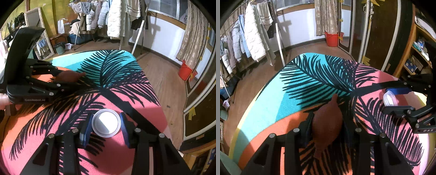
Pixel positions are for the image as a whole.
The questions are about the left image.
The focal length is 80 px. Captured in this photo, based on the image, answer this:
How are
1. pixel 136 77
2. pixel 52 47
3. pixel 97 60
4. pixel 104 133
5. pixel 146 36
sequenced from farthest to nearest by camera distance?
pixel 52 47 → pixel 146 36 → pixel 97 60 → pixel 136 77 → pixel 104 133

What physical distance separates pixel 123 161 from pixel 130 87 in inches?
5.63

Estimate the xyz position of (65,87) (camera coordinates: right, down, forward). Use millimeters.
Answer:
(-79, -10, 144)

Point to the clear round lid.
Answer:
(106, 122)

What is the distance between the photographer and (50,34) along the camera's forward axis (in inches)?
53.30

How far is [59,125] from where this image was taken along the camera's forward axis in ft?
0.401

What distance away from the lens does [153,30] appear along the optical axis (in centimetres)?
113.0

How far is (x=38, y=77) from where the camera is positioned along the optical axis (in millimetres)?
209

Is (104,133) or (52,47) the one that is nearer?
(104,133)

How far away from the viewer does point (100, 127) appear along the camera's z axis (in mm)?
115

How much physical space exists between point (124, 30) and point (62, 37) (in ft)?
5.382

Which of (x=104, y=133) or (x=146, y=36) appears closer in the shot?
(x=104, y=133)

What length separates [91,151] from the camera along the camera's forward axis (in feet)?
0.326

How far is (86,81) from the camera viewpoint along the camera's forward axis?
0.187 metres

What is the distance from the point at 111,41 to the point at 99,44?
1.222ft

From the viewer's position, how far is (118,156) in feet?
0.309

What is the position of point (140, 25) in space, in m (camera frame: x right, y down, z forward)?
(0.465, -0.923, 0.774)

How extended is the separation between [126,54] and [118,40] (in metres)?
2.108
